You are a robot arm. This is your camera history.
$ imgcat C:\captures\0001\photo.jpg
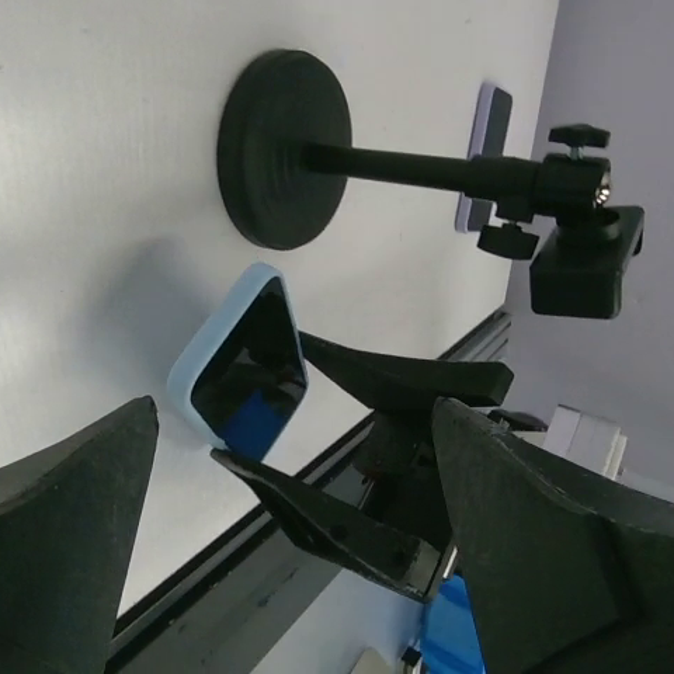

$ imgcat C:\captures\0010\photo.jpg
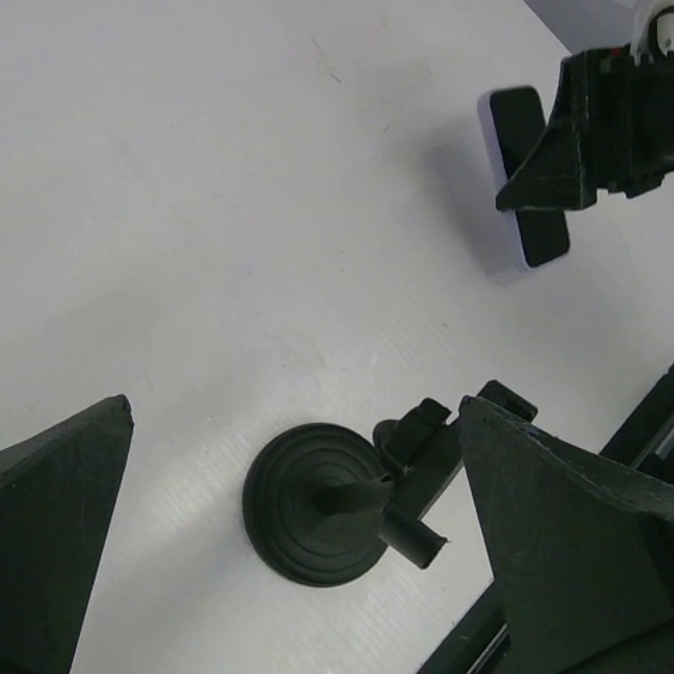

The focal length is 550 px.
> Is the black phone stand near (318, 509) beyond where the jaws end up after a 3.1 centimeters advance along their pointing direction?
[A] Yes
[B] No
[A]
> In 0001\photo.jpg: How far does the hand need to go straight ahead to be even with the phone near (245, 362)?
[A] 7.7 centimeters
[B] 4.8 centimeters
[A]
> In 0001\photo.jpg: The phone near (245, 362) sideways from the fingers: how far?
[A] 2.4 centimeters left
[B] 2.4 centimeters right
[A]
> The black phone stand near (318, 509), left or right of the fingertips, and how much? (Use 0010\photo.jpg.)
1.4 centimeters right
